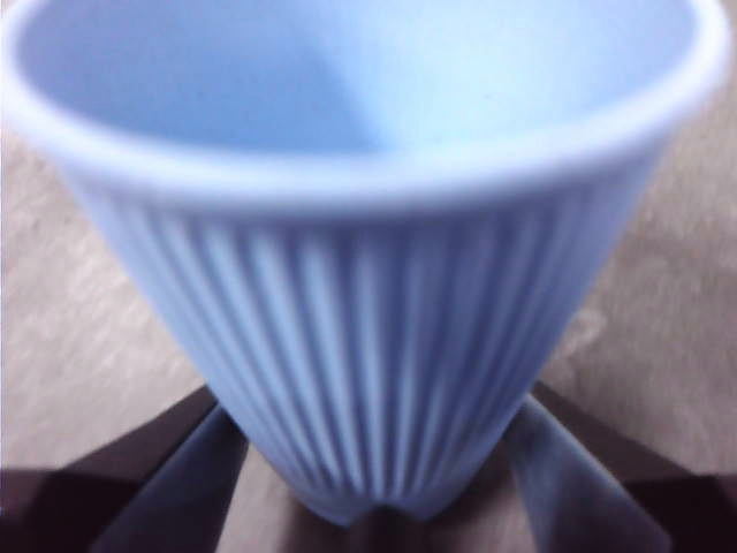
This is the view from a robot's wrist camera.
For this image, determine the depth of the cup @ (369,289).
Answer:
Roughly 2.1 inches.
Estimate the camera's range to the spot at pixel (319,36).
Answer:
Roughly 3.6 inches.
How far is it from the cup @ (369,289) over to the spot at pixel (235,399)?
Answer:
Roughly 1.4 inches.
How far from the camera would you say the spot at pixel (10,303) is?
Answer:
Roughly 8.4 inches.
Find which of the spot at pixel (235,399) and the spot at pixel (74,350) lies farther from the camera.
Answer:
The spot at pixel (74,350).
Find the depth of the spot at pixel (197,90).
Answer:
Roughly 3.4 inches.
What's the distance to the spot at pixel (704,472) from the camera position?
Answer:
Roughly 4.6 inches.
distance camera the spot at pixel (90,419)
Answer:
Roughly 6.6 inches.
